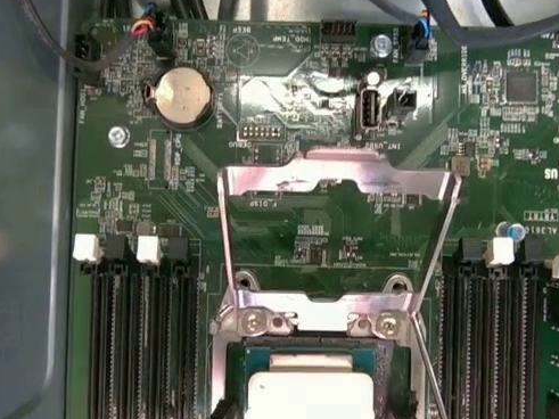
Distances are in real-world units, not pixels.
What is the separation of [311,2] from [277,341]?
13.2 cm

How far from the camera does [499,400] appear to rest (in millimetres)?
155

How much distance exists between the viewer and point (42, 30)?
0.137 meters

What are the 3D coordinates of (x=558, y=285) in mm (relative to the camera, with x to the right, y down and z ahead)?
(92, 25, 145)

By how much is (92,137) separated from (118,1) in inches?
2.36

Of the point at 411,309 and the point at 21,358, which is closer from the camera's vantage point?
the point at 21,358

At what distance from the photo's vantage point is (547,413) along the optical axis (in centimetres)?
14.6

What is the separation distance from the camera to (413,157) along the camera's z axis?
0.540 ft

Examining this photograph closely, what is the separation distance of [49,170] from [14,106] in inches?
1.04

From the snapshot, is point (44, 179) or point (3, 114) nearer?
point (3, 114)

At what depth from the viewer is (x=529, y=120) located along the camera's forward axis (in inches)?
6.48

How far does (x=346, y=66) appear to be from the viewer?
6.57 inches

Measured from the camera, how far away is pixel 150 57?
0.168 meters

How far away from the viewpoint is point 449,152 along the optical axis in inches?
6.48

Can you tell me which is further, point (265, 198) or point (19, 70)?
point (265, 198)

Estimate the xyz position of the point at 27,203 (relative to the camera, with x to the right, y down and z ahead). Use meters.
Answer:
(-0.079, -0.002, 0.143)

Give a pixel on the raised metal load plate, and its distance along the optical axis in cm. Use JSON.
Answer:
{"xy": [338, 194], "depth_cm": 16.4}

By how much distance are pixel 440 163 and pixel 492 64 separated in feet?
0.137
